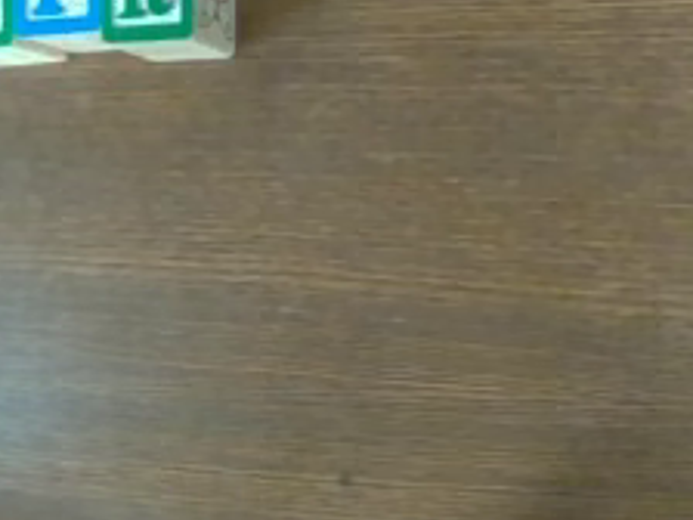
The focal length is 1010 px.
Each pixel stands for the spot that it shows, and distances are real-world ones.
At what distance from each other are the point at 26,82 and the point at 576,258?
0.635ft

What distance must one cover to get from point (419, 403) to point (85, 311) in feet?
0.39

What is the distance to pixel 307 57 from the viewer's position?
0.31 meters

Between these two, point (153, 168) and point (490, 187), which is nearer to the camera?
point (490, 187)

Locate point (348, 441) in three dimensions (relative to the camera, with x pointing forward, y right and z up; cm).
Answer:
(31.3, 0.1, -5.6)

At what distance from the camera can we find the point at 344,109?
309 millimetres

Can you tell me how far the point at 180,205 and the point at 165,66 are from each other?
0.05m

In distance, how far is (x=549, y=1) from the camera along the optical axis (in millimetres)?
290

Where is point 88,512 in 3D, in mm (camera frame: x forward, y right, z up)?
(341, -87, -85)

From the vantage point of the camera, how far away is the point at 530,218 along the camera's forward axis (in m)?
0.29

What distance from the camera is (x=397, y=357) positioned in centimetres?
30.7

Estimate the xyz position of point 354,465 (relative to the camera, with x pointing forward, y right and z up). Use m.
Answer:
(0.312, 0.003, -0.064)

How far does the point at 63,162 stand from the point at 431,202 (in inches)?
5.03

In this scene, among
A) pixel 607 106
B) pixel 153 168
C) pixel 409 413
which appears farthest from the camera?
pixel 153 168

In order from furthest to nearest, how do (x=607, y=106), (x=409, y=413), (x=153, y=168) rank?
(x=153, y=168) → (x=409, y=413) → (x=607, y=106)

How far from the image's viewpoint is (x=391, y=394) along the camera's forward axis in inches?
12.13

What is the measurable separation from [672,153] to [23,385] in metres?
0.23

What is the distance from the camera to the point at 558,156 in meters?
0.29

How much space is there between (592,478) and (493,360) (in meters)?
0.04

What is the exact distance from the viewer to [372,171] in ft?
1.01

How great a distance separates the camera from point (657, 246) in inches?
11.15

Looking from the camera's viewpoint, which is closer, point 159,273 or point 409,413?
point 409,413

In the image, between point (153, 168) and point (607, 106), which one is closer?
point (607, 106)
